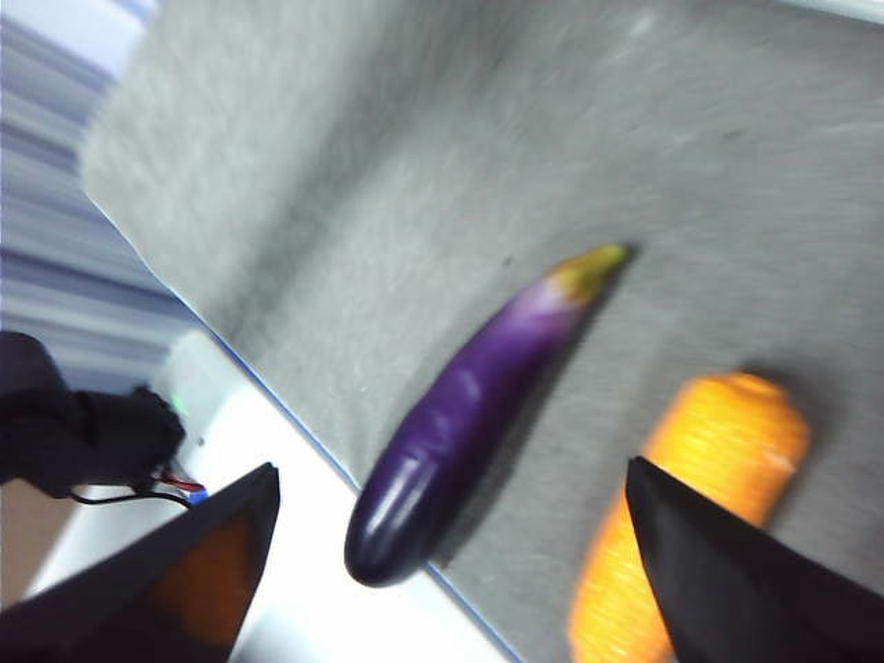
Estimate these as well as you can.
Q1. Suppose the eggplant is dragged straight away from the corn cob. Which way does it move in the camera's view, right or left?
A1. left

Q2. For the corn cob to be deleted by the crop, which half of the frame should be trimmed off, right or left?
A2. right

